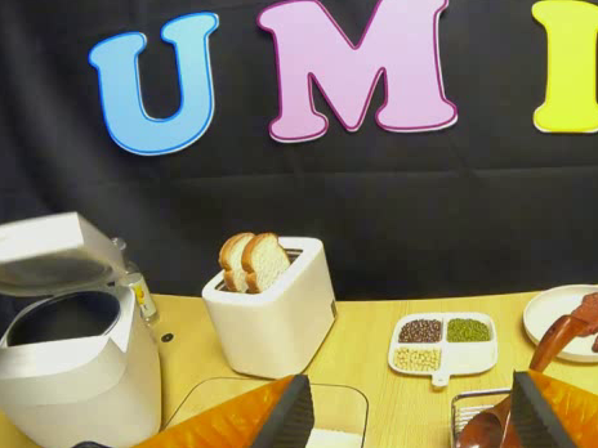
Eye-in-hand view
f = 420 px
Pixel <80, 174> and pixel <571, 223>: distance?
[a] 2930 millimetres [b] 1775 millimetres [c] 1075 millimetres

[c] 1075 millimetres

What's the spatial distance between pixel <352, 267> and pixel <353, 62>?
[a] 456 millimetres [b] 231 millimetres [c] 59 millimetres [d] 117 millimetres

[a] 456 millimetres

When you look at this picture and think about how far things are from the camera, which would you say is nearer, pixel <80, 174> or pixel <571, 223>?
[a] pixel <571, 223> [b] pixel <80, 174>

[a] pixel <571, 223>

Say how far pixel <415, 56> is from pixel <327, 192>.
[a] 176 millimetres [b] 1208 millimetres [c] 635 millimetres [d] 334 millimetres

[d] 334 millimetres

